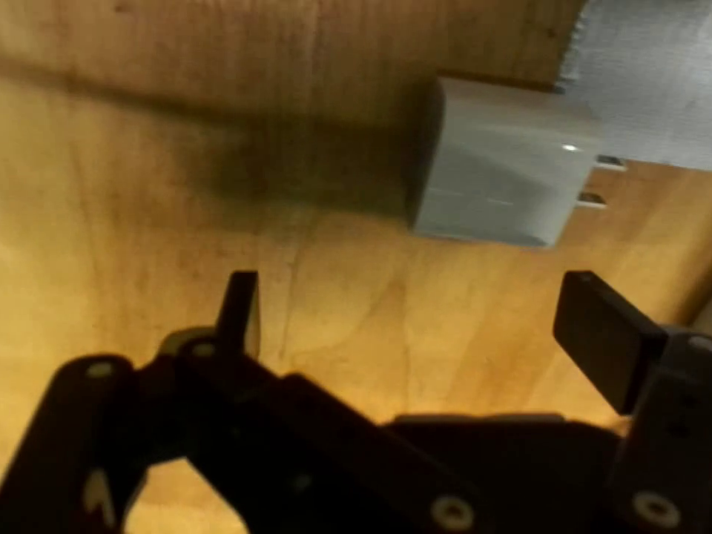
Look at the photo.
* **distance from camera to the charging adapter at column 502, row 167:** 5.9 inches
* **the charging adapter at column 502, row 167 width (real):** 1.8 inches
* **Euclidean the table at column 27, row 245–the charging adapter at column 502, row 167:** 6.6 inches
